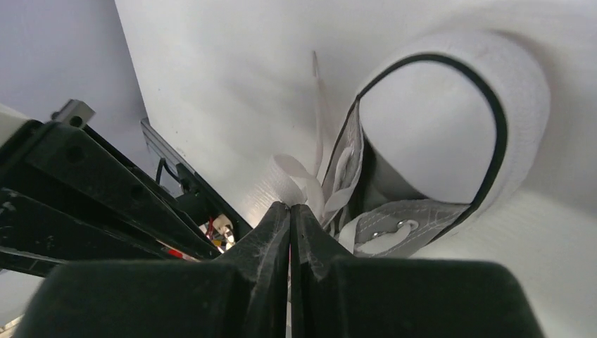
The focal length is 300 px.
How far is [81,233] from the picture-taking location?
0.14m

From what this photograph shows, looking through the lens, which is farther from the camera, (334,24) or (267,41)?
(267,41)

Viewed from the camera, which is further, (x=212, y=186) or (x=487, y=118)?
(x=212, y=186)

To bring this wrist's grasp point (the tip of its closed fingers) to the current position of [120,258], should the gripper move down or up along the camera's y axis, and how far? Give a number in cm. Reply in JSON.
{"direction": "down", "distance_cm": 2.6}

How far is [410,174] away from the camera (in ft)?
0.45

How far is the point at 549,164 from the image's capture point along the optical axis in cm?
13.1

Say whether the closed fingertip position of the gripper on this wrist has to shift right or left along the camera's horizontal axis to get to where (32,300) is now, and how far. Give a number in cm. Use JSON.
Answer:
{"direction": "left", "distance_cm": 2.5}

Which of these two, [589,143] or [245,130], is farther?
[245,130]

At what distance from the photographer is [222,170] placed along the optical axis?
1.417 feet

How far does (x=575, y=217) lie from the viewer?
0.432ft

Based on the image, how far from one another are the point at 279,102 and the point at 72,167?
0.544 feet

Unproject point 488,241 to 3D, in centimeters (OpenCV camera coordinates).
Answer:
(10.7, 4.1, 16.7)

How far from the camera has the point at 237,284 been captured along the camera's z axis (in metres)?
0.04

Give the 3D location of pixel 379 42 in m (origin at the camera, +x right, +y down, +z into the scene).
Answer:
(0.047, -0.071, 0.171)

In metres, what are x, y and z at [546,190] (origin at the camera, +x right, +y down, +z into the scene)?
(0.114, 0.010, 0.136)

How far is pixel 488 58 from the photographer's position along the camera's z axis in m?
0.11

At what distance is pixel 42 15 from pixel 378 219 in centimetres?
62.4

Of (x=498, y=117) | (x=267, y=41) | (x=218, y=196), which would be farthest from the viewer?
(x=218, y=196)

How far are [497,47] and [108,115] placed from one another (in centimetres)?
69.4

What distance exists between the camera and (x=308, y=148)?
26.0 centimetres

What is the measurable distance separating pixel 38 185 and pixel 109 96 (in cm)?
56.6

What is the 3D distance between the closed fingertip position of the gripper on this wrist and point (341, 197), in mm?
28

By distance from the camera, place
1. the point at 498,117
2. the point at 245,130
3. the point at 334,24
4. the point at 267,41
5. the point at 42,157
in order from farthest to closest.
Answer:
the point at 245,130, the point at 267,41, the point at 334,24, the point at 42,157, the point at 498,117

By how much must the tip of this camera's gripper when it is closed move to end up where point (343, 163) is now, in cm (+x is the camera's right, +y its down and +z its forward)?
(2.7, -2.1, 0.7)

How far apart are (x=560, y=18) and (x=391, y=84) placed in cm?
6.3

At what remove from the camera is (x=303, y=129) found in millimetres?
255
